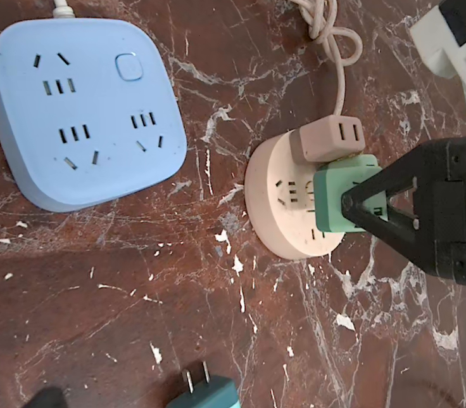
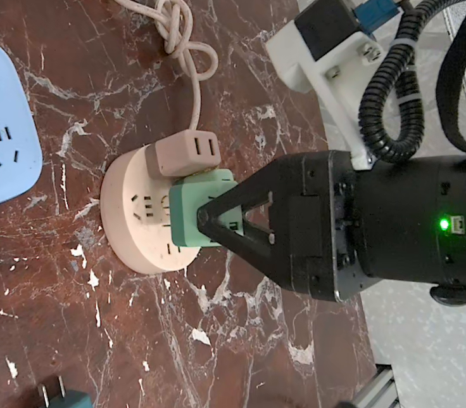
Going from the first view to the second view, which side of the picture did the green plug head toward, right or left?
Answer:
left
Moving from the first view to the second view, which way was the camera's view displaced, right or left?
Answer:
right
